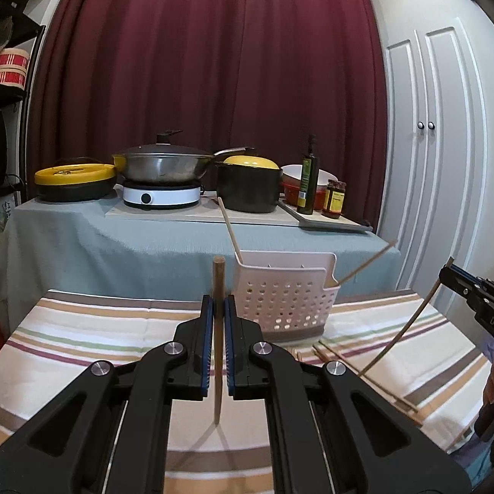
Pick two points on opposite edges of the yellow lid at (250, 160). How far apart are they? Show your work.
Actual size ≈ 16.1 cm
Opposite edges: (226, 158), (276, 164)
Apparent size = √((276 - 226)² + (164 - 158)²) = 50 px
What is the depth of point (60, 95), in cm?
74.7
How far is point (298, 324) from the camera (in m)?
0.378
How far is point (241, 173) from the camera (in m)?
0.685
